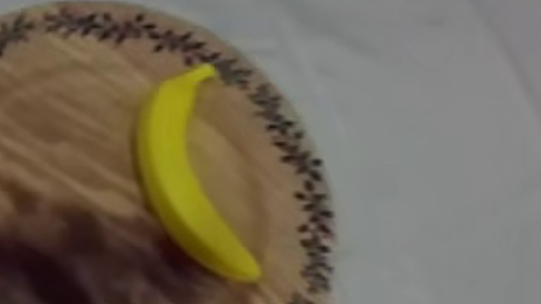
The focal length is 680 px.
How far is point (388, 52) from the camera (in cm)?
49.3
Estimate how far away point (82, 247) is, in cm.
40.4
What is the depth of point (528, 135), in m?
0.509
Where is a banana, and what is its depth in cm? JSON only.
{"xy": [196, 225], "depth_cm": 38.9}
